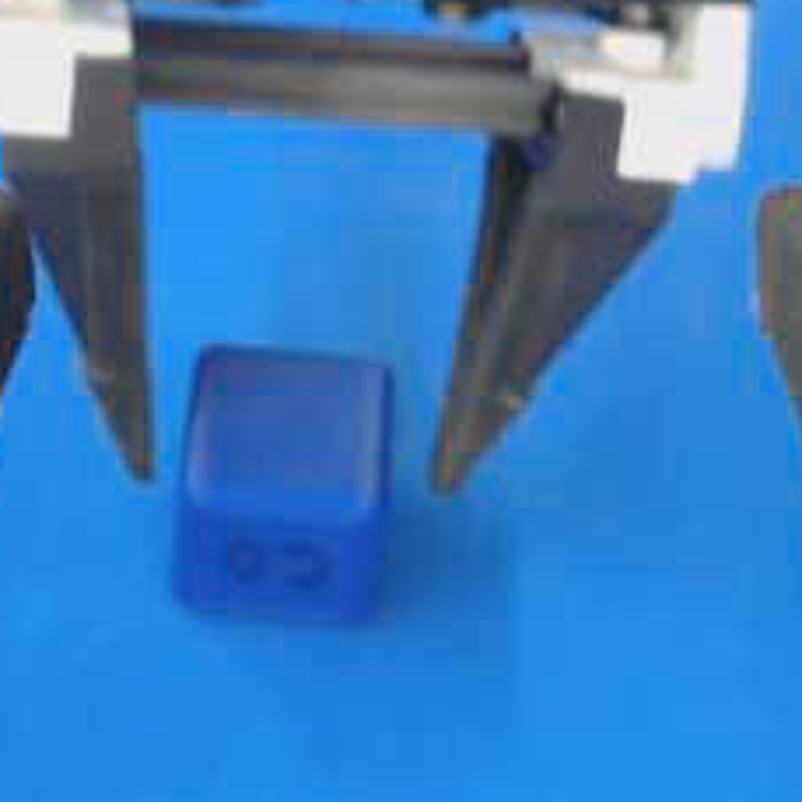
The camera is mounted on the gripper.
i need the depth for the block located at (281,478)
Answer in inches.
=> 17.2 in
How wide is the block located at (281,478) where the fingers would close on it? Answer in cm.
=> 4.0 cm
